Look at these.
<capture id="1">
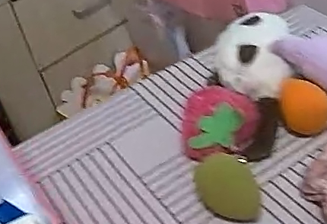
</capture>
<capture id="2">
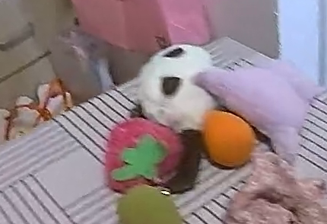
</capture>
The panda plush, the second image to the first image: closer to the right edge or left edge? right edge
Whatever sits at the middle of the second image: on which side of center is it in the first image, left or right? right
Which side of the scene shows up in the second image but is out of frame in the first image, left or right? right
